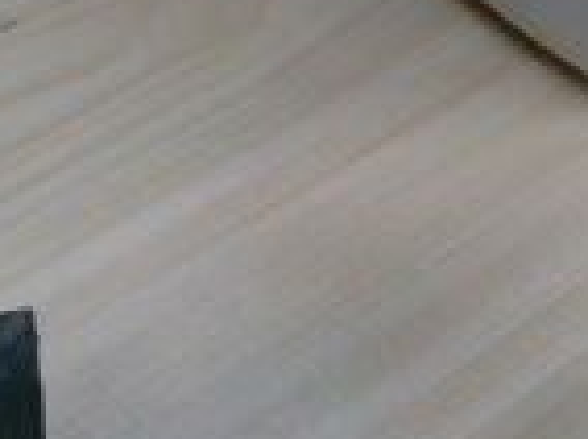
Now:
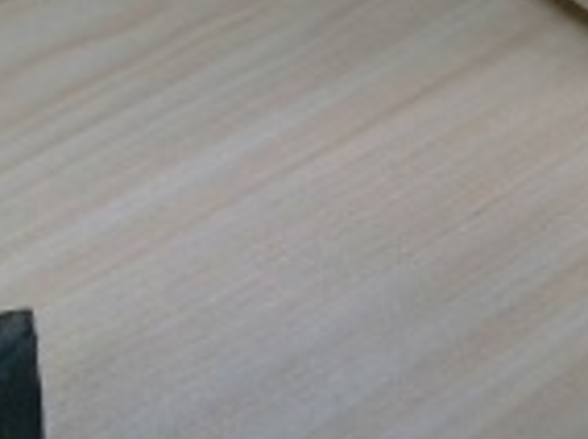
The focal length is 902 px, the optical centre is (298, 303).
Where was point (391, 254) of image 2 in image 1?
[356, 304]
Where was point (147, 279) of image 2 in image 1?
[107, 335]
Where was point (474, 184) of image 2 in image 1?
[440, 229]
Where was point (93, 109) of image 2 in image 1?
[52, 158]
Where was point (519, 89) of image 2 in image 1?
[485, 130]
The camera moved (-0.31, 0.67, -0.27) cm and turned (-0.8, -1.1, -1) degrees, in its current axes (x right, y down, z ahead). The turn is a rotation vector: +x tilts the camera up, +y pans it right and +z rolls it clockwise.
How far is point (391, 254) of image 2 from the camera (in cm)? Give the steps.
In image 1: (356, 304)
Lens distortion: small
With the camera's turn undone = (356, 304) rotated by (0.8, 1.1, 1) degrees = (374, 293)
Disparity in y = 293 - 254 = 39 px
Pixels from centre = 293 - 303 = -10 px
Depth = (focal length · move down - pixels from centre · move ahead) / disparity = (902 · 0.67 - (-10) · (-0.27)) / 39 = (604.34 - 2.7) / 39 = 601.64 / 39 = 15.4 cm
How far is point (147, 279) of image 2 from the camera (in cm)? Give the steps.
In image 1: (107, 335)
Lens distortion: small
With the camera's turn undone = (107, 335) rotated by (0.8, 1.1, 1) degrees = (125, 319)
Disparity in y = 319 - 279 = 40 px
Pixels from centre = 319 - 303 = 16 px
Depth = (focal length · move down - pixels from centre · move ahead) / disparity = (902 · 0.67 - 16 · (-0.27)) / 40 = (604.34 - (-4.32)) / 40 = 608.66 / 40 = 15.2 cm
